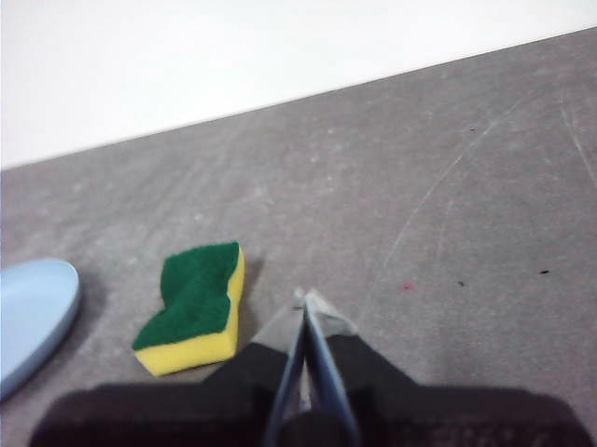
Aligning the TCP with the sponge near [193, 332] requires a shift to the left.
Along the camera's viewing axis, the sponge near [193, 332] is 0.27 metres out.
